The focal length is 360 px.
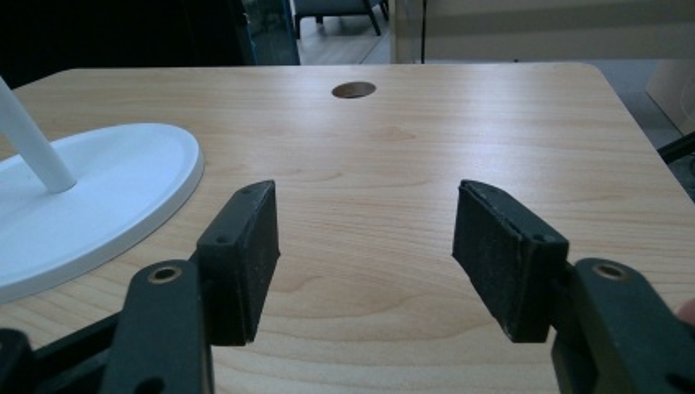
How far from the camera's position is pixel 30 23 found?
1.106 m

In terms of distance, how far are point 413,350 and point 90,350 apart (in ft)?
0.406

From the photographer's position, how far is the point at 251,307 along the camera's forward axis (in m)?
0.075

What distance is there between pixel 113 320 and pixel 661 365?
8.7 cm

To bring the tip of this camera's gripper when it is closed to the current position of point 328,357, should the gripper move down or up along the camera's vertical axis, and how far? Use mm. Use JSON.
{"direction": "down", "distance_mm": 64}

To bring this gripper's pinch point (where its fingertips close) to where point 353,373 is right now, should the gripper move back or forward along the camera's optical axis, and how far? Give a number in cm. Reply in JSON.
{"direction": "forward", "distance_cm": 3.6}

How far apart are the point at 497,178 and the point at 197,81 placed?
1.348ft

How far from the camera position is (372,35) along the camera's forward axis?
3.155m

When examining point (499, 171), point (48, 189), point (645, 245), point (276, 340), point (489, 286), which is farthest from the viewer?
point (48, 189)

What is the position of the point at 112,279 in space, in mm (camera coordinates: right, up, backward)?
(-136, -49, -206)

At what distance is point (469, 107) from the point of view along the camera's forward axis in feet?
1.093

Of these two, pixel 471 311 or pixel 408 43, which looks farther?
pixel 408 43

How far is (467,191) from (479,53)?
147.0cm

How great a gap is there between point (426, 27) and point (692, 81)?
3.473ft

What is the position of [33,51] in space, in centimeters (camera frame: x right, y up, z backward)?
(-99.1, 45.8, -112.2)

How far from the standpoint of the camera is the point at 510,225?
0.077 m

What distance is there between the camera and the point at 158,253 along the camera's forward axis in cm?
21.9

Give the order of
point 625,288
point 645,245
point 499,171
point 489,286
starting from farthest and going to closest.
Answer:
point 499,171, point 645,245, point 489,286, point 625,288

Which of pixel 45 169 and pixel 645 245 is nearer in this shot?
pixel 645 245

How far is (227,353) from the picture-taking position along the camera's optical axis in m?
0.162

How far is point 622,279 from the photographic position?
0.209ft

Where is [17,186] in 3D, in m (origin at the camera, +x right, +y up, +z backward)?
(-0.267, 0.008, -0.287)

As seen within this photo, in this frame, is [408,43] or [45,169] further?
[408,43]

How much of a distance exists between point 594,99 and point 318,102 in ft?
0.858

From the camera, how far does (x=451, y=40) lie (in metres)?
1.378

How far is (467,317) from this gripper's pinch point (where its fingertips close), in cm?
8.5

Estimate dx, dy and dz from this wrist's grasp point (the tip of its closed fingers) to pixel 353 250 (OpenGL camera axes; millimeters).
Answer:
(-5, -24, -92)
